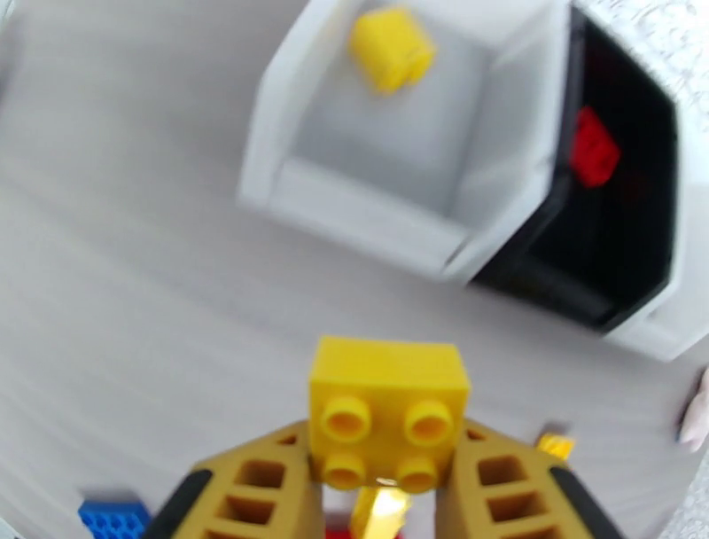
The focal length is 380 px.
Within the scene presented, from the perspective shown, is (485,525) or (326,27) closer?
(485,525)

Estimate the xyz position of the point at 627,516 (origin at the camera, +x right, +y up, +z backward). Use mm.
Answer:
(331, -335, -281)

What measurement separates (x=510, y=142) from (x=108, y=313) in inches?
9.37

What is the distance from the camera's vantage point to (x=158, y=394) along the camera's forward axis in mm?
177

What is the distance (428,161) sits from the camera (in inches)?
8.35

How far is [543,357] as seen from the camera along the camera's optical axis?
23.4 centimetres

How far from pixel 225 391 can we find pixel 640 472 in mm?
446

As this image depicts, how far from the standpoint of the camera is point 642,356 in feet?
0.870

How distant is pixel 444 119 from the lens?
0.707 feet

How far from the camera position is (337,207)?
0.163 metres

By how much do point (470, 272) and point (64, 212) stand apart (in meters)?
0.242

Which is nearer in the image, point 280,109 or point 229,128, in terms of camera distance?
point 280,109

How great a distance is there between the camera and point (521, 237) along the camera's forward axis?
0.527 ft

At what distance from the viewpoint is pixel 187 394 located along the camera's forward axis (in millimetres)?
181

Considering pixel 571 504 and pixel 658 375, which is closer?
pixel 571 504

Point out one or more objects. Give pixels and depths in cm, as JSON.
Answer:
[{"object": "small yellow studded plastic brick", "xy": [389, 389], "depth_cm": 6.5}]

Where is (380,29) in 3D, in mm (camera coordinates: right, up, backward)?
(5, 124, -173)

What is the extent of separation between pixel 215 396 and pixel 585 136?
0.291 meters
